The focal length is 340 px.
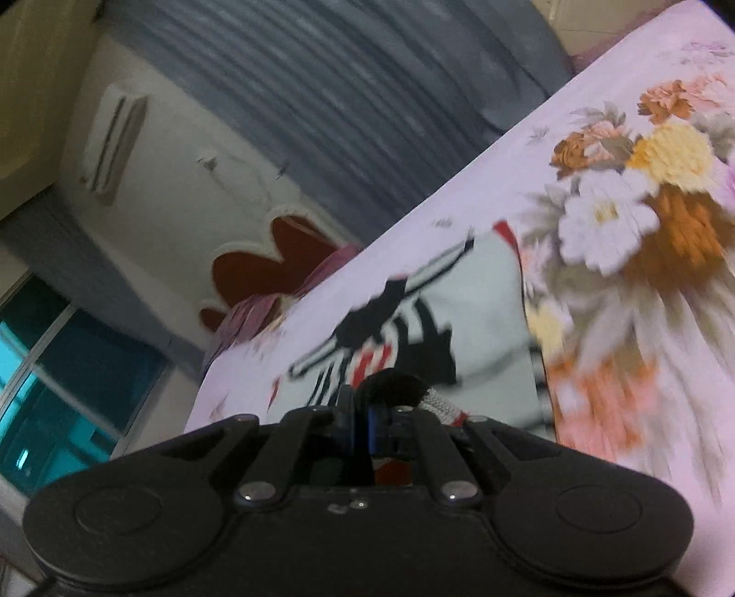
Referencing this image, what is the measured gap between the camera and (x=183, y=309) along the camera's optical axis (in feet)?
7.798

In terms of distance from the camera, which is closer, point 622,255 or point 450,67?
point 622,255

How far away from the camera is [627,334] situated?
19.5cm

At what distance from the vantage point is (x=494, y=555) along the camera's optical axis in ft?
0.132

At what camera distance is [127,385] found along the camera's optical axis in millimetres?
1882

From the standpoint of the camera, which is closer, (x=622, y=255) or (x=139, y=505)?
(x=139, y=505)

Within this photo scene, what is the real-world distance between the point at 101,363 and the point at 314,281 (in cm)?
159.7

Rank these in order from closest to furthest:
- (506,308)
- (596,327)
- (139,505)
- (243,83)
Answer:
(139,505), (596,327), (506,308), (243,83)

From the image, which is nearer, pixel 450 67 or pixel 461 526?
pixel 461 526

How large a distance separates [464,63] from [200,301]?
2.325m

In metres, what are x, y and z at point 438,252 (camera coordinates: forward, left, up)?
(0.486, -0.111, 0.090)

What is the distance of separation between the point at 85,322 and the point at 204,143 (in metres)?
1.487

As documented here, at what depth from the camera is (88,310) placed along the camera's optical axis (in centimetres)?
179.4

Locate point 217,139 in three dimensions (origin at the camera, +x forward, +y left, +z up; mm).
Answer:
(1578, 801, 957)

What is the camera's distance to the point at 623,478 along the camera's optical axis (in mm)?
50

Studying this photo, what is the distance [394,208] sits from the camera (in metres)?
1.665

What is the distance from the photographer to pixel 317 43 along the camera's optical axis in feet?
3.790

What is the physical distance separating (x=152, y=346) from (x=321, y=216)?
154.7 centimetres

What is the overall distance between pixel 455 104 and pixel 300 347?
1.267m

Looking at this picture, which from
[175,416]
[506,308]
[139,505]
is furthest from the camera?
[175,416]

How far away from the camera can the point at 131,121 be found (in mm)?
1403

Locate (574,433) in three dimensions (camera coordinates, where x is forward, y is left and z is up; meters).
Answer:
(0.190, -0.144, -0.081)

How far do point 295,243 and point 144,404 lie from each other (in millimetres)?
1479
